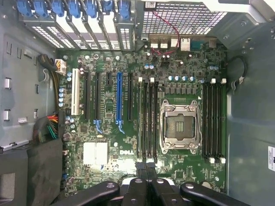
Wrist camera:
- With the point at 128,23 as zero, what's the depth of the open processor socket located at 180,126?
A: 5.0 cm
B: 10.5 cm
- B: 10.5 cm
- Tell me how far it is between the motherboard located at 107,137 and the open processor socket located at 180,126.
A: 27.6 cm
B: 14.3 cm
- B: 14.3 cm
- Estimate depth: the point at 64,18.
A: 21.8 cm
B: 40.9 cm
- A: 21.8 cm
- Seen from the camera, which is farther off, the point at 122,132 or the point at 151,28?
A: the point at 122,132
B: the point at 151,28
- A: the point at 122,132
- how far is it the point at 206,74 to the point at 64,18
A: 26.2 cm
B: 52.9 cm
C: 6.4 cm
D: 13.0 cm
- A: 26.2 cm
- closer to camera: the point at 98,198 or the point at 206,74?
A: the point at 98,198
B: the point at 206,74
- A: the point at 98,198
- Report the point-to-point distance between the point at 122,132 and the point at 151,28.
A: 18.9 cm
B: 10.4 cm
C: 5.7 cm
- A: 18.9 cm
